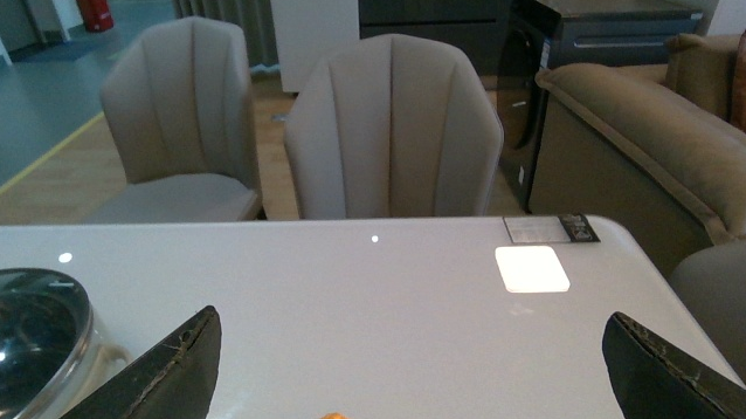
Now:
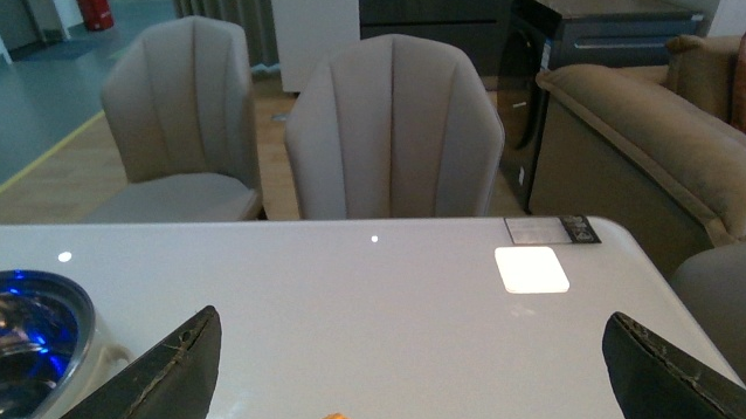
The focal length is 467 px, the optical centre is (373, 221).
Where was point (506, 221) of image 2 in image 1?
[505, 220]
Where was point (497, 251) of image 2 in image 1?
[497, 250]
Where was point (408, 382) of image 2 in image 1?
[407, 381]
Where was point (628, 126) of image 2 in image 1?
[627, 125]
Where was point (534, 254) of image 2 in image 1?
[534, 253]
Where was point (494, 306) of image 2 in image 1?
[493, 305]
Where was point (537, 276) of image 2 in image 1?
[537, 275]
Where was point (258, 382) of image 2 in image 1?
[257, 382]
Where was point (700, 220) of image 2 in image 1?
[700, 219]
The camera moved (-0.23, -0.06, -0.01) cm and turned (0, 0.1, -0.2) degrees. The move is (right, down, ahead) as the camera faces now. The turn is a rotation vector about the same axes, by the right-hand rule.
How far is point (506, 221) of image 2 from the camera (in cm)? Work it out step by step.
In image 1: (505, 220)
Lens distortion: small
Without the rotation = (505, 220) rotated by (0, -0.1, 0.2) degrees = (504, 220)
Parallax in x = 504 - 506 = -2 px, too small to triangulate
Estimated depth ≈ 78.1 cm
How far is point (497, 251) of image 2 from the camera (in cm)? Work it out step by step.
In image 1: (497, 250)
Lens distortion: small
Without the rotation = (497, 250) rotated by (0, -0.1, 0.2) degrees = (496, 250)
Parallax in x = 496 - 497 = -1 px, too small to triangulate
Estimated depth ≈ 71.6 cm
